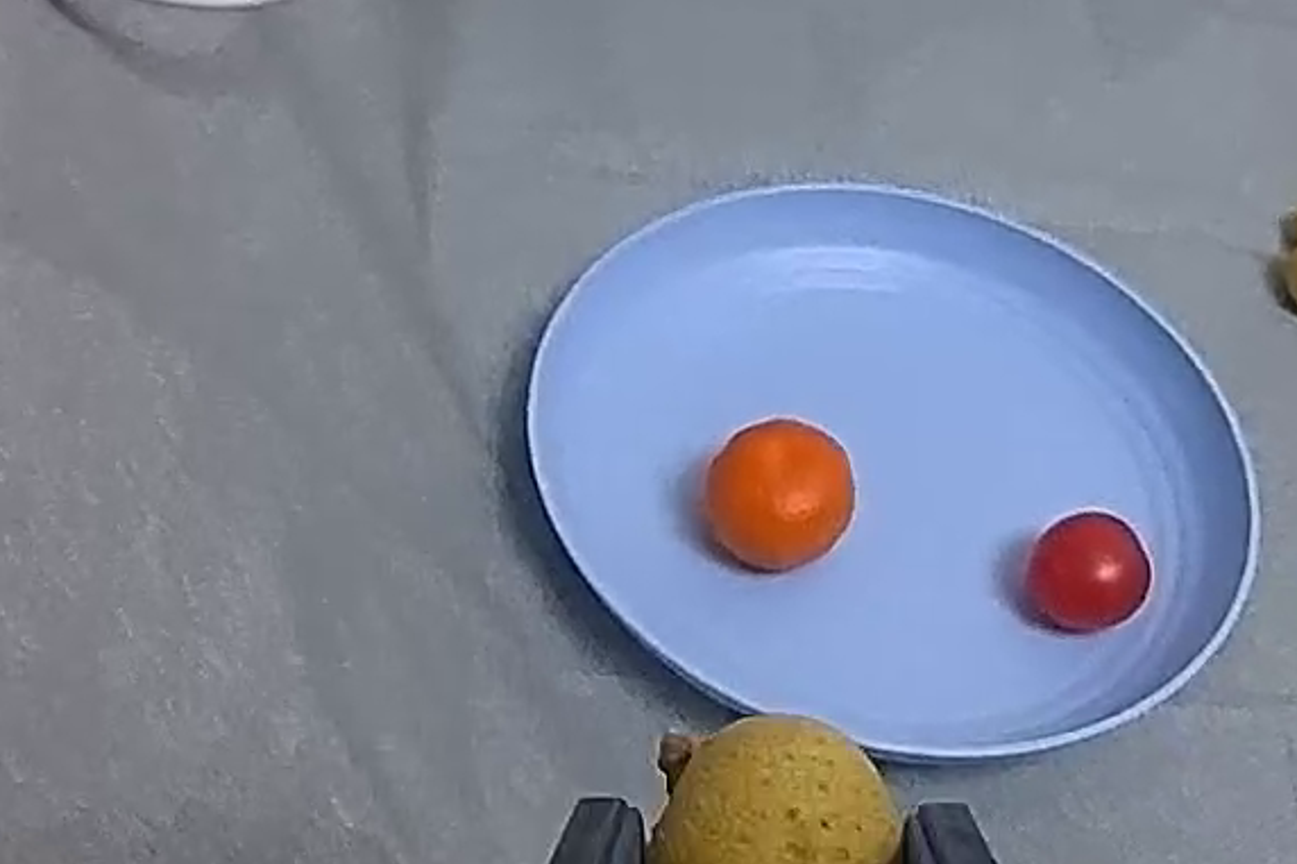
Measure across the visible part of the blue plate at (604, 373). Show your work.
Actual span ≈ 19.9 cm
Edge pixels: (533, 357), (1251, 585)
Span in the image = √((1251 − 533)² + (585 − 357)²) = 753 px
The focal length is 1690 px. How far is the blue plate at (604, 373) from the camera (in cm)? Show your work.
Distance = focal length × actual span ÷ span in the image = 1690 × 19.9 ÷ 753 = 44.7 cm
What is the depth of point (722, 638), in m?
0.415
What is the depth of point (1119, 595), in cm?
42.7
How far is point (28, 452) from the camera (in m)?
0.287
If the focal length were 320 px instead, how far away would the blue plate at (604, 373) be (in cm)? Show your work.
Distance = focal length × actual span ÷ span in the image = 320 × 19.9 ÷ 753 = 8.5 cm
